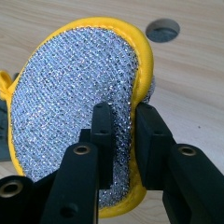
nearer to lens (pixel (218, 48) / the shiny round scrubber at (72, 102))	The shiny round scrubber at (72, 102)
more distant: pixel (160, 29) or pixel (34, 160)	Pixel (160, 29)
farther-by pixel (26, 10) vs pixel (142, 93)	29.8 cm
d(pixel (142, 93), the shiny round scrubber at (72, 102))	3.5 cm
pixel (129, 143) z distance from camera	9.4 cm
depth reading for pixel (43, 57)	11.4 cm
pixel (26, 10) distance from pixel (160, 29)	26.9 cm
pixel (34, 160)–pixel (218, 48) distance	27.0 cm
